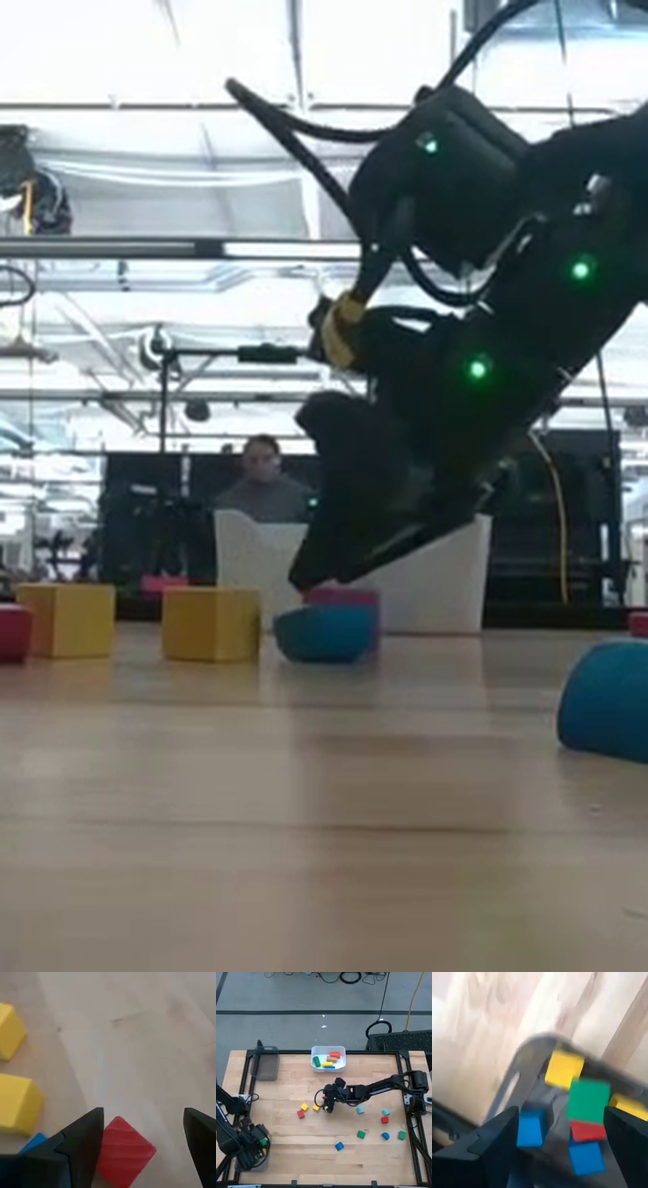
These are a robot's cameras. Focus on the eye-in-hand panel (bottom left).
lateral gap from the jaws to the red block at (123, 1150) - Left by 1.1 centimeters.
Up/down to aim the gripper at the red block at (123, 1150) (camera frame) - Down.
